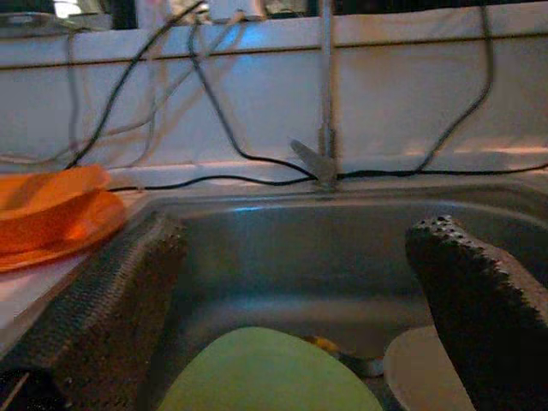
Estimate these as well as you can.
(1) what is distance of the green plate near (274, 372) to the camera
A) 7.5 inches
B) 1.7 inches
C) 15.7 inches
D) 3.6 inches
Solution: C
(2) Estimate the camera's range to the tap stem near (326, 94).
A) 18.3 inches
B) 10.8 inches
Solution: A
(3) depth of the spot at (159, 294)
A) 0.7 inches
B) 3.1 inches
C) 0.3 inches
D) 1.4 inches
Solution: B
